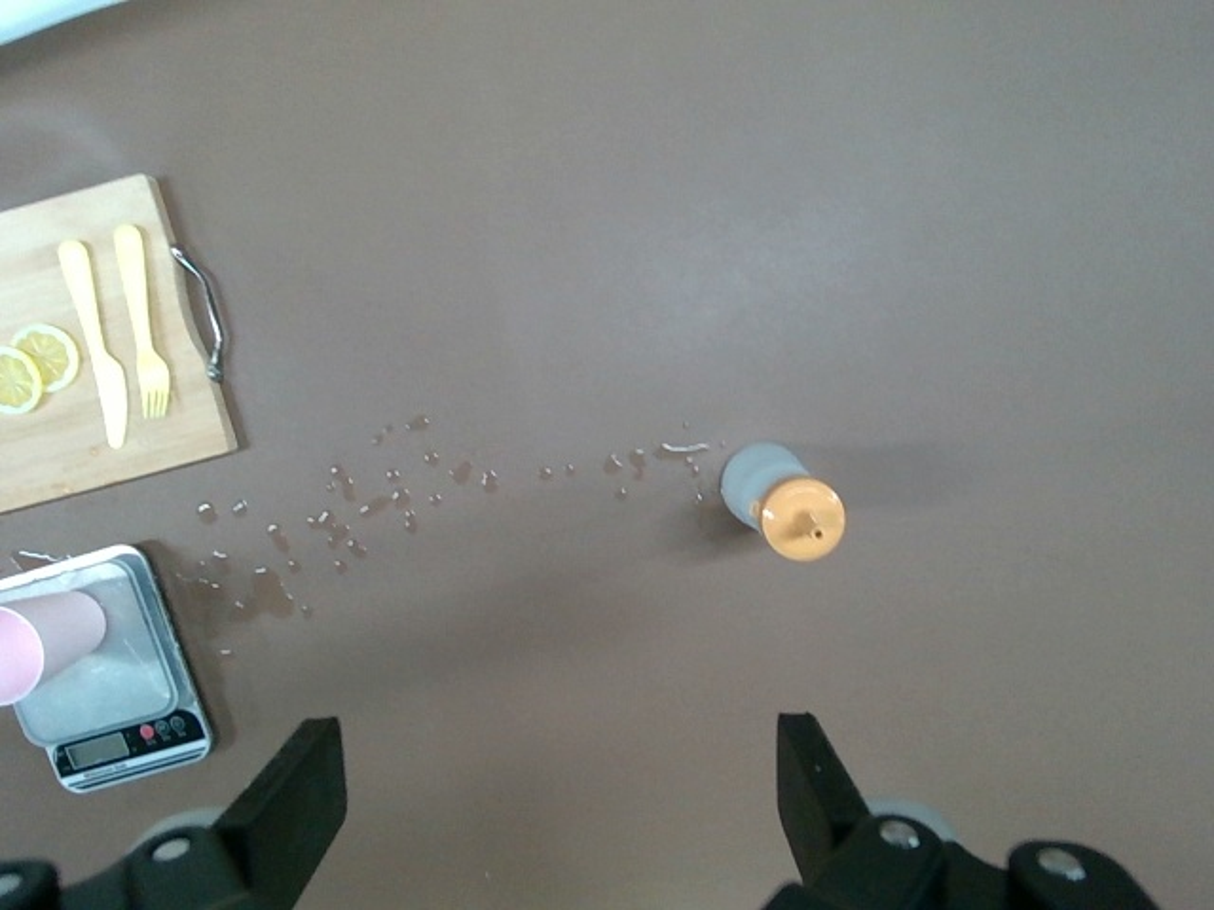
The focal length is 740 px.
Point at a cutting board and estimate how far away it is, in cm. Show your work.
Location: (57, 455)
Edge pixels: (43, 202), (119, 480)
Size in pixels = √((119 - 43)² + (480 - 202)²) = 288 px
Real size ≈ 24.1 cm
Distance = focal length · real size / size in pixels = 740 · 24.1 / 288 = 61.9 cm
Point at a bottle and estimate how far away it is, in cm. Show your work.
Location: (772, 493)
Edge pixels: (756, 530), (808, 475)
Size in pixels = √((808 - 756)² + (530 - 475)²) = 76 px
Real size ≈ 4.9 cm
Distance = focal length · real size / size in pixels = 740 · 4.9 / 76 = 47.7 cm
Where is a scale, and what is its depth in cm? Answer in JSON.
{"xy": [120, 719], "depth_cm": 62.9}
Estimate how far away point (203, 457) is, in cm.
62.5
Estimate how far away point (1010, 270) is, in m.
0.60
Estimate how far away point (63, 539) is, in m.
0.65
